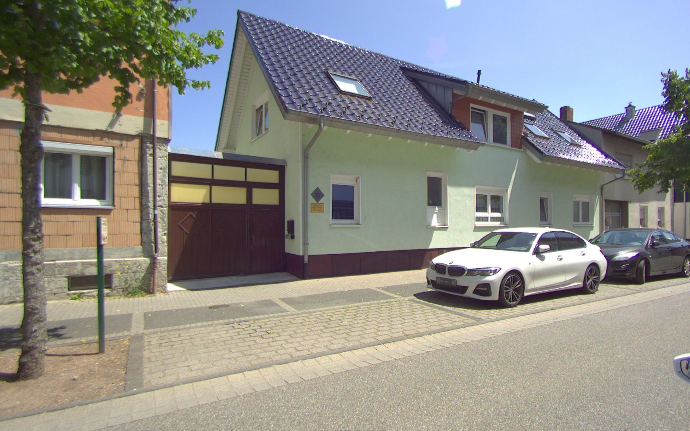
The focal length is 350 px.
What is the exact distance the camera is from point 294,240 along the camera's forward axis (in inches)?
377

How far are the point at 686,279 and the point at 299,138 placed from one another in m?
11.0

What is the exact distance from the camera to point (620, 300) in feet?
23.5

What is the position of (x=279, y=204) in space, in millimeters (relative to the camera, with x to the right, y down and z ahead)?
(-1980, -374, 10280)

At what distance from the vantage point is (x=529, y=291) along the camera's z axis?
300 inches

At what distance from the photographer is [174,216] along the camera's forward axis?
8740mm

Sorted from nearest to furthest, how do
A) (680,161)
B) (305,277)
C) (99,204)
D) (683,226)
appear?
1. (99,204)
2. (305,277)
3. (680,161)
4. (683,226)

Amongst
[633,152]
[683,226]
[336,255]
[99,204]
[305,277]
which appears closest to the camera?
[99,204]

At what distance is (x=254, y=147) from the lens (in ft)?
41.2

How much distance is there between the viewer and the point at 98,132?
7151 millimetres

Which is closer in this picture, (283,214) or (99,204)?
(99,204)

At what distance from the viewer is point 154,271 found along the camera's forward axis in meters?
7.63

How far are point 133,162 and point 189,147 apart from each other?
63.7 inches

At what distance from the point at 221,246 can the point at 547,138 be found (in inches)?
564

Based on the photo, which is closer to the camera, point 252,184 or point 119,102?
point 119,102

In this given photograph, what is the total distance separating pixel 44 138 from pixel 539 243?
385 inches

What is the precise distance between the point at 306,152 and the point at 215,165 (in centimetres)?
240

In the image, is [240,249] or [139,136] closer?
[139,136]

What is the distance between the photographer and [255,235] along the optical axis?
9.92m

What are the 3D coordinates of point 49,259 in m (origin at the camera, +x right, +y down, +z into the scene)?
(-5.71, 0.76, 6.77)

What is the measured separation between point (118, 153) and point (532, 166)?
1485 cm

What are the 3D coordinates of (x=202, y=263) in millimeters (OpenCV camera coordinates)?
(-3727, 1126, 9097)

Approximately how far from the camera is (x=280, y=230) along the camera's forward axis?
33.6ft
